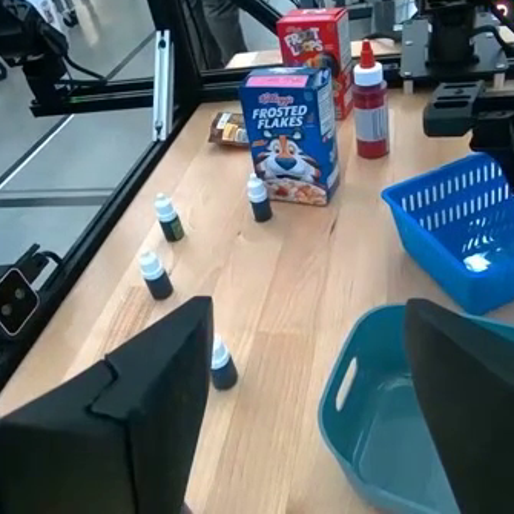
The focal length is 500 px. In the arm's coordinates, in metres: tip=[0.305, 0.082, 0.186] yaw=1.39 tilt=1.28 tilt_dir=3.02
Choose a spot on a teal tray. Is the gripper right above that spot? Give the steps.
Teal tray: at (370, 419)
Where the gripper would land: below the image
Offset right in the image ≈ 0.013 m
Offset up in the image ≈ 0.095 m
Image right, in the arm's axes = (cos(yaw), sin(yaw)) = (cos(1.39), sin(1.39)) = (0.180, 0.984)
Image up, in the arm's axes = (-sin(yaw), cos(yaw)) = (-0.984, 0.180)
Move = offset right × image right + offset up × image up = 0.013 × (0.180, 0.984) + 0.095 × (-0.984, 0.180) = (-0.091, 0.030) m
Target = tip + move = (0.305, 0.082) + (-0.091, 0.030) = (0.214, 0.112) m
Distance to move = √((-0.091)² + 0.030²) = 0.096 m
Lined up (within 0.02 m)? 0.096 ≥ 0.02, so no
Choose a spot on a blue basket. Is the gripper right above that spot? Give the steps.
Blue basket: at (462, 223)
Where the gripper would land: below the image
Offset right in the image ≈ 0.116 m
Offset up in the image ≈ 0.261 m
Image right, in the arm's axes = (cos(yaw), sin(yaw)) = (cos(1.39), sin(1.39)) = (0.180, 0.984)
Image up, in the arm's axes = (-sin(yaw), cos(yaw)) = (-0.984, 0.180)
Move = offset right × image right + offset up × image up = 0.116 × (0.180, 0.984) + 0.261 × (-0.984, 0.180) = (-0.236, 0.161) m
Target = tip + move = (0.305, 0.082) + (-0.236, 0.161) = (0.069, 0.243) m
Distance to move = √((-0.236)² + 0.161²) = 0.286 m
Lined up (within 0.02 m)? 0.286 ≥ 0.02, so no
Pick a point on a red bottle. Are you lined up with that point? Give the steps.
Red bottle: at (370, 105)
Where the gripper would land: below the image
Offset right in the image ≈ 0.065 m
Offset up in the image ≈ 0.394 m
Image right, in the arm's axes = (cos(yaw), sin(yaw)) = (cos(1.39), sin(1.39)) = (0.180, 0.984)
Image up, in the arm's axes = (-sin(yaw), cos(yaw)) = (-0.984, 0.180)
Move = offset right × image right + offset up × image up = 0.065 × (0.180, 0.984) + 0.394 × (-0.984, 0.180) = (-0.376, 0.135) m
Target = tip + move = (0.305, 0.082) + (-0.376, 0.135) = (-0.071, 0.217) m
Distance to move = √((-0.376)² + 0.135²) = 0.400 m
Lined up (within 0.02 m)? 0.400 ≥ 0.02, so no
